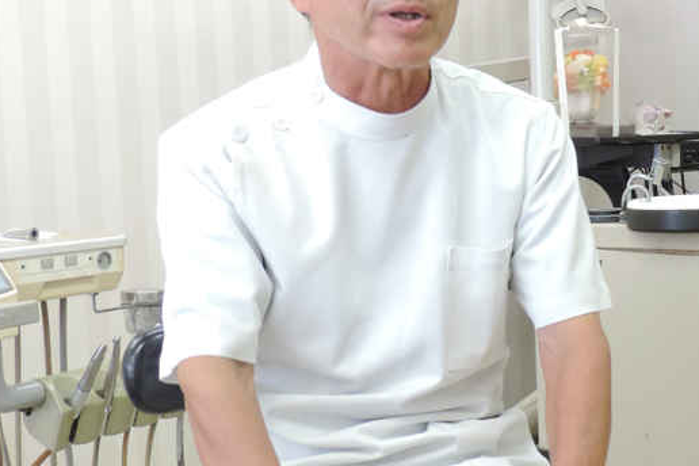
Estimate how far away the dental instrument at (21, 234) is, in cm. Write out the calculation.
Endpoints: (2, 234), (39, 234)
Real size ≈ 6.3 cm
Size in the image = 39 - 2 = 37 px
Focal length ≈ 1000 px
Depth = focal length × real size / size in the image = 1000 × 6.3 / 37 = 170.3 cm
